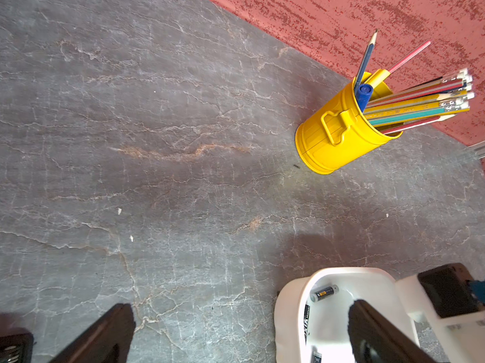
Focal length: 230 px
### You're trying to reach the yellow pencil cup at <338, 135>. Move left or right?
Right, I think.

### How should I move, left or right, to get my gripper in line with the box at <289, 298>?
Easy: right.

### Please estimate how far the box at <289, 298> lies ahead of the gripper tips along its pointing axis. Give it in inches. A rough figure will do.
4 inches along the approach axis.

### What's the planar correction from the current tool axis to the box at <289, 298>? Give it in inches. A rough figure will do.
It's 2 inches right and 4 inches down.

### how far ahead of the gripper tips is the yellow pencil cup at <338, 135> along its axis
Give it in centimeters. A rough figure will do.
That'd be 23 centimeters.

